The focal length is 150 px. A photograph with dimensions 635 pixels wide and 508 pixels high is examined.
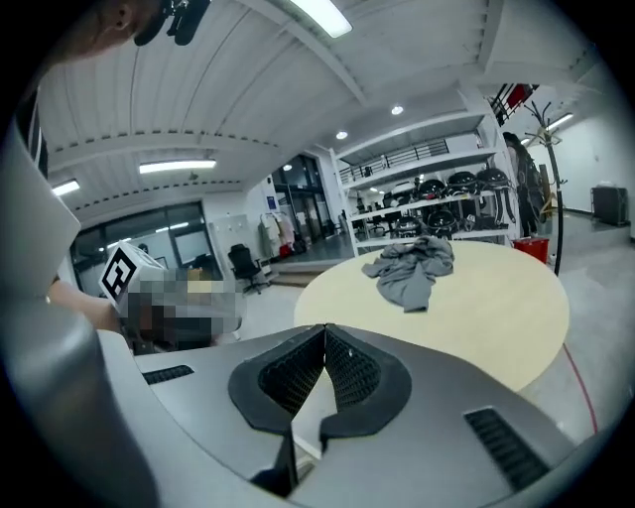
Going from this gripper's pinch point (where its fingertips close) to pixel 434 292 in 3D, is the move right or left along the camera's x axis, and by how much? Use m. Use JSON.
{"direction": "right", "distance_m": 0.329}

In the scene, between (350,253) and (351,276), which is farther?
(350,253)

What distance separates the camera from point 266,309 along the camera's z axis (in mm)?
2175

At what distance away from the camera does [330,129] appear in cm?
212.2

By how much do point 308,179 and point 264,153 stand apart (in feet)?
12.497

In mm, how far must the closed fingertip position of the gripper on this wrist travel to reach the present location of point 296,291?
2659

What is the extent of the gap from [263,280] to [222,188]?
2679 mm

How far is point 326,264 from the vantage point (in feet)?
9.570

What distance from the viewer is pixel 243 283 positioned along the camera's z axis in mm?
3213

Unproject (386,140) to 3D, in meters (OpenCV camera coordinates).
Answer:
(0.708, -1.295, 1.422)

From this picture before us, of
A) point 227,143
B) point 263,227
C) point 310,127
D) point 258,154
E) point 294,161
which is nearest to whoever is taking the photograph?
point 227,143

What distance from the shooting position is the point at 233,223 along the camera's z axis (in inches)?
128.47

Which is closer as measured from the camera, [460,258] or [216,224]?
[460,258]

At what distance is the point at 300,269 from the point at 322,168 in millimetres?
5053

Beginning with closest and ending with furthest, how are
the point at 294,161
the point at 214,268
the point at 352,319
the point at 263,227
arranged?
the point at 352,319 < the point at 214,268 < the point at 263,227 < the point at 294,161

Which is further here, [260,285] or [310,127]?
[260,285]

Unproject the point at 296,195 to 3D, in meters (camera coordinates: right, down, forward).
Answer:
(-1.155, -2.262, 5.728)

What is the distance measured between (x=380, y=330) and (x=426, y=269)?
1.027ft

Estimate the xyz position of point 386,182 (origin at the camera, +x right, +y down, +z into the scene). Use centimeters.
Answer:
(85.2, -97.8, 188.7)

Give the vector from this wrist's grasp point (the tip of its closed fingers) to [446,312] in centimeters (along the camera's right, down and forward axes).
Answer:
(29.9, 9.0, 18.0)

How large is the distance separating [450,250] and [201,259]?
4255 mm

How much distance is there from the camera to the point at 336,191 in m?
6.697

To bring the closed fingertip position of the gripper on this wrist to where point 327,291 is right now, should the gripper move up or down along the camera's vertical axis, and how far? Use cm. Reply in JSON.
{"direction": "down", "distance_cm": 10.6}

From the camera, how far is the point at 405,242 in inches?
63.23

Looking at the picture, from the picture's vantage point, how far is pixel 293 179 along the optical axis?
574.6 cm

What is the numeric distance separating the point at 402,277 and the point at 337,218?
649.4 cm

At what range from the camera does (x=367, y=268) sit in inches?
26.85
